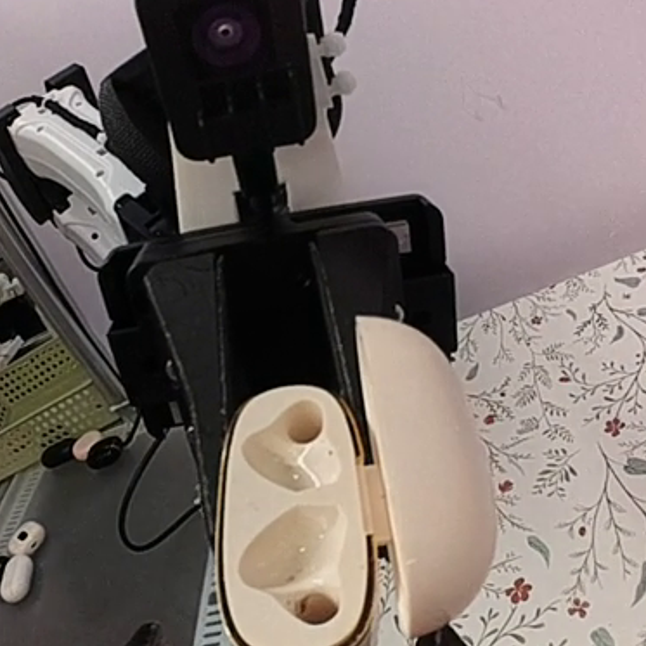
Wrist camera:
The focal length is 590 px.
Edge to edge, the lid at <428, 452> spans 0.5 inches.
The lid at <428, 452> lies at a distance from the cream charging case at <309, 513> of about 0.8 inches.
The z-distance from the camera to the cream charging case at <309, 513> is 3.3 inches.
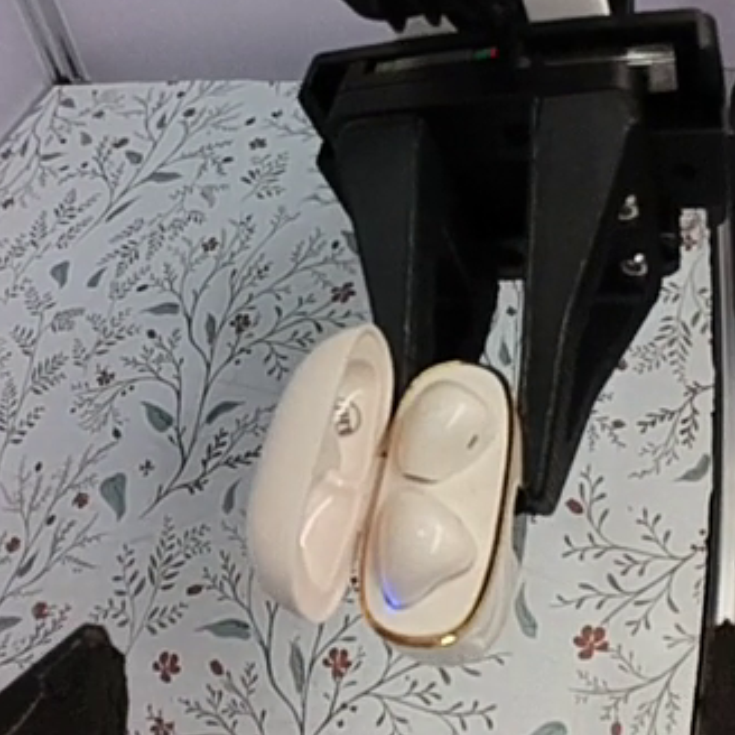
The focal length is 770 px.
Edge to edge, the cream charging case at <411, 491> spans 1.7 inches.
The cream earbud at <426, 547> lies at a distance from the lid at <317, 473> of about 0.8 inches.
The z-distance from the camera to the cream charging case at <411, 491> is 4.7 inches.
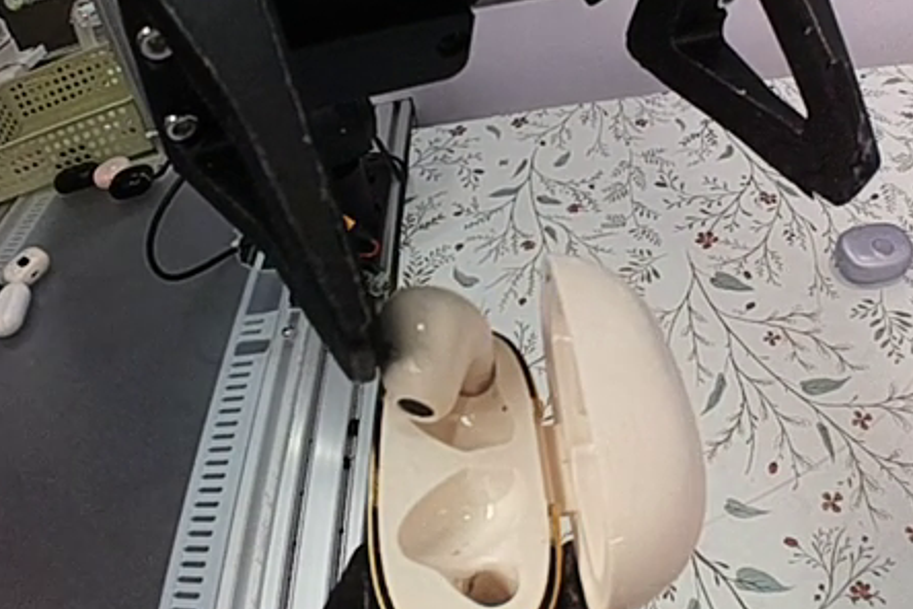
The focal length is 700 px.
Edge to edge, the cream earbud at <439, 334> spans 0.6 inches.
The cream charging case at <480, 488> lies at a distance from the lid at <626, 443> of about 0.9 inches.
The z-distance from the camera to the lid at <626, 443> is 2.8 inches.
